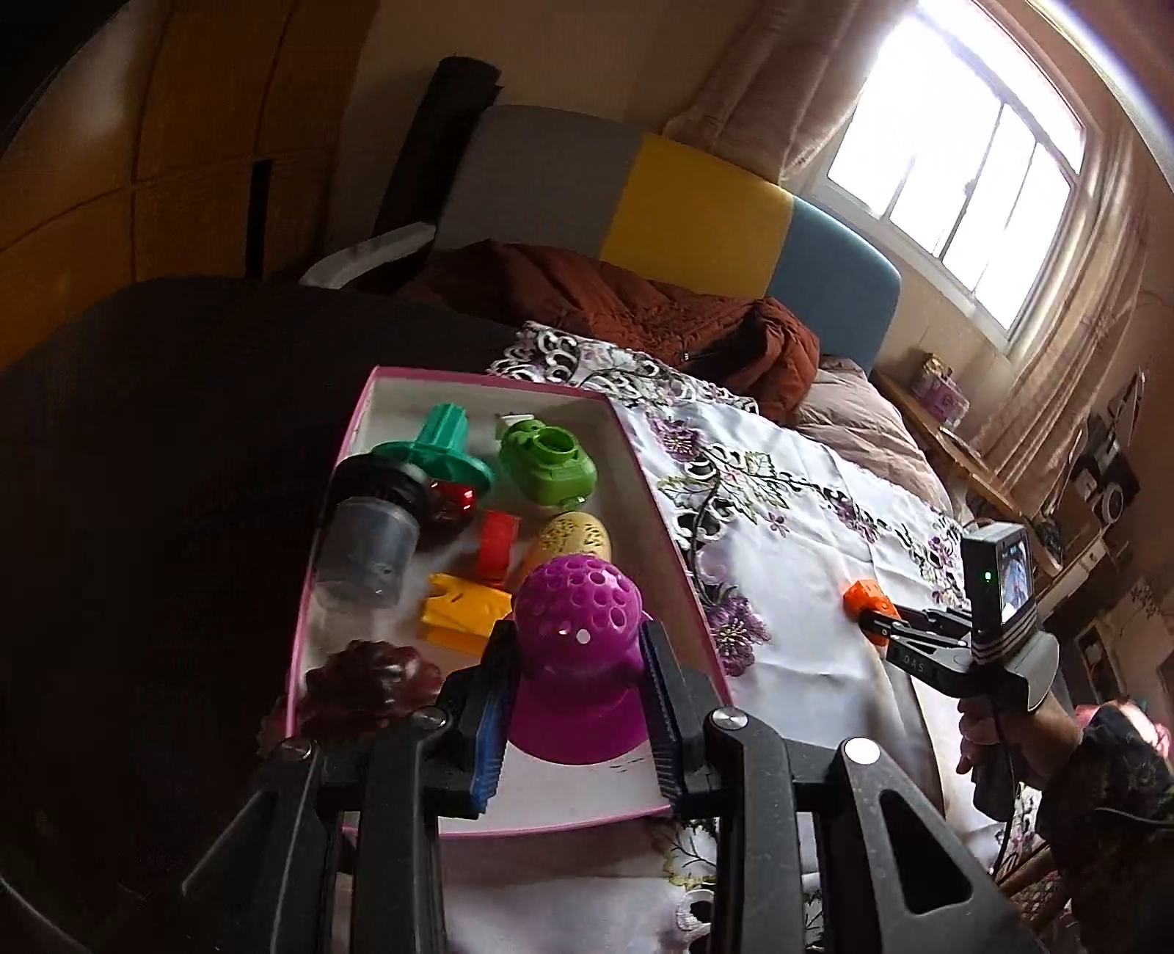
closer: the purple perforated toy near (577, 652) or the pink-rimmed tray near (646, 500) - the purple perforated toy
larger camera distance the green cap-shaped toy near (547, 461) or the dark brown flower mould near (366, 690) - the green cap-shaped toy
the purple perforated toy near (577, 652) measured width - 1 inch
d(the dark brown flower mould near (366, 690), the purple perforated toy near (577, 652)) - 3 inches
the green cap-shaped toy near (547, 461) to the pink-rimmed tray near (646, 500) straight line - 3 inches
